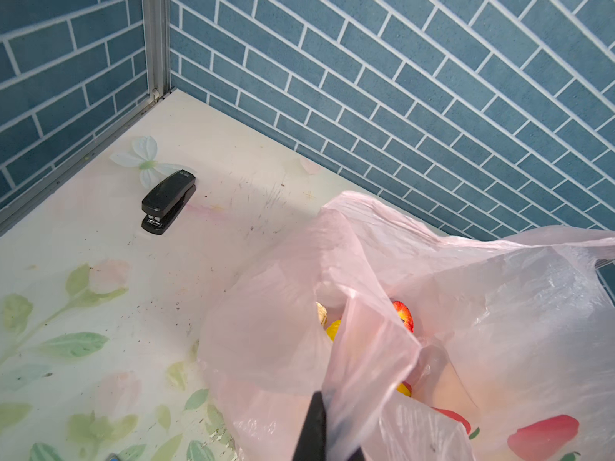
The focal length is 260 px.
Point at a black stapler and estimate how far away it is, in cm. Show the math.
Position in the image: (162, 205)
Opposite edges: (143, 228), (188, 172)
Size in pixels = √((188 - 143)² + (228 - 172)²) = 72 px
Real size ≈ 10.4 cm
Distance = focal length · real size / size in pixels = 260 · 10.4 / 72 = 37.6 cm
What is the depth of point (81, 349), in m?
0.28
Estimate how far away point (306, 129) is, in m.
0.62
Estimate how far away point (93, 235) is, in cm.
34.1
